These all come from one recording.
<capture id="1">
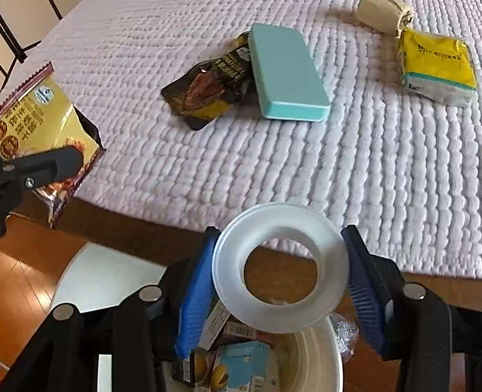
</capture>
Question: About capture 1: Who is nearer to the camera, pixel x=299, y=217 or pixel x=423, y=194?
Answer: pixel x=299, y=217

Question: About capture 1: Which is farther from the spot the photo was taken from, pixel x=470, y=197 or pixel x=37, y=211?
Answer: pixel x=37, y=211

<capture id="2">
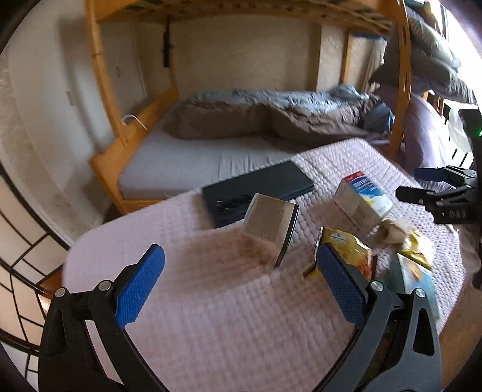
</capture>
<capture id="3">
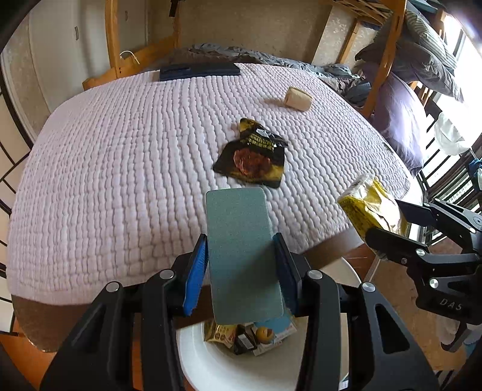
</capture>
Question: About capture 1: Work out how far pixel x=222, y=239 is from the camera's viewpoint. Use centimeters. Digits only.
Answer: 11.4

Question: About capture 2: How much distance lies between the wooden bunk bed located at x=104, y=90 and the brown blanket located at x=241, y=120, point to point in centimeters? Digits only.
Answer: 83.5

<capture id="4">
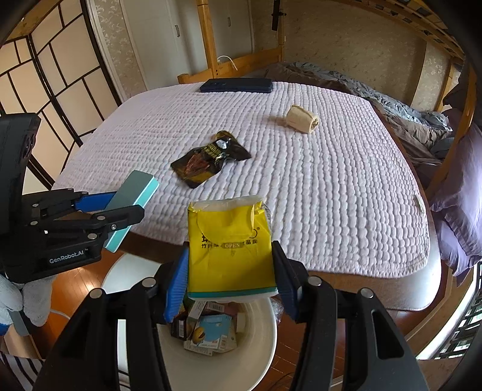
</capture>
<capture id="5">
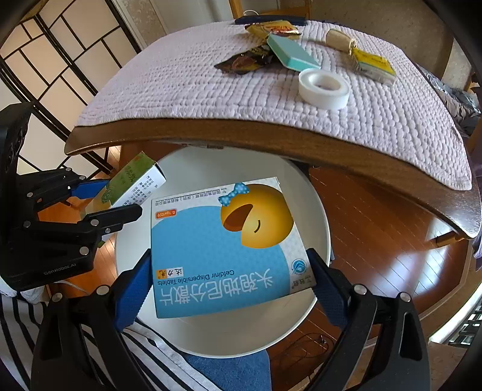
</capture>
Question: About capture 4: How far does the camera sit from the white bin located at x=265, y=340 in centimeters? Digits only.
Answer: 19.0

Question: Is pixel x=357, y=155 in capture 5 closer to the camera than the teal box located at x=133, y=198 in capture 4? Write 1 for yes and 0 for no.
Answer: 1

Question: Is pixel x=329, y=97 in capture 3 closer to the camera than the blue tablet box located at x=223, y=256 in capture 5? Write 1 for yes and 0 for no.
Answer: 0

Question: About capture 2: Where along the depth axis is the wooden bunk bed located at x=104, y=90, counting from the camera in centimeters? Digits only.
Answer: 67.7

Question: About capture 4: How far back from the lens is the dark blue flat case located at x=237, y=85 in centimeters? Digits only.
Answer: 33.8

